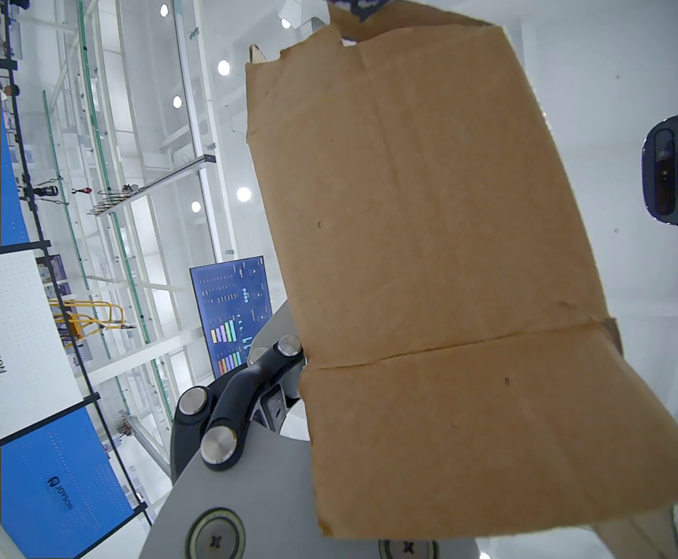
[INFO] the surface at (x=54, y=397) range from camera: 79.8 in.
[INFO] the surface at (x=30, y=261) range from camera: 75.7 in.
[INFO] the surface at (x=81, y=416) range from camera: 85.8 in.
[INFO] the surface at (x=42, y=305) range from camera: 78.1 in.
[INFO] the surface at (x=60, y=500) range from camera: 79.6 in.
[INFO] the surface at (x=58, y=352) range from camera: 81.3 in.
